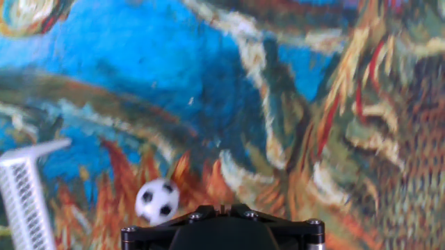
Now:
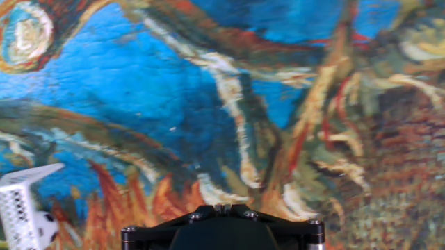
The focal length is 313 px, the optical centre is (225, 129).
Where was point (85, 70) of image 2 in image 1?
[94, 36]
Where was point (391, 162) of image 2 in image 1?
[428, 139]
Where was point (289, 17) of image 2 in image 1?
out of view
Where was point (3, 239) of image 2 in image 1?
[5, 224]
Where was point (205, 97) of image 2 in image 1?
[226, 65]
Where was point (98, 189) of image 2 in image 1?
[109, 169]
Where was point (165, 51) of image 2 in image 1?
[183, 12]
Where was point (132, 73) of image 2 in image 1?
[146, 39]
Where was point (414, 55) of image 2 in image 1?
out of view
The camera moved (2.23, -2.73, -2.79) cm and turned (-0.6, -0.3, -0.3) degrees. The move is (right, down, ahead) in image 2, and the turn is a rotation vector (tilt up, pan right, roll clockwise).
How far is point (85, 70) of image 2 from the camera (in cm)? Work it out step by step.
In image 1: (94, 36)
Lens distortion: small
With the camera's turn undone = (94, 36) rotated by (0.6, 0.3, 0.3) degrees = (96, 32)
Disparity in y = 32 - 70 = -38 px
Pixels from centre = 32 - 129 = -97 px
Depth = (focal length × move down - pixels from centre × move ahead) / disparity = (313 × (-2.73) - (-97) × (-2.79)) / (-38) = (-854.49 - 270.63) / (-38) = -1125.12 / (-38) = 29.6 cm
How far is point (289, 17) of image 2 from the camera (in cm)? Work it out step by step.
In image 1: out of view, so can't triangulate
Estimated depth ≈ 29.1 cm
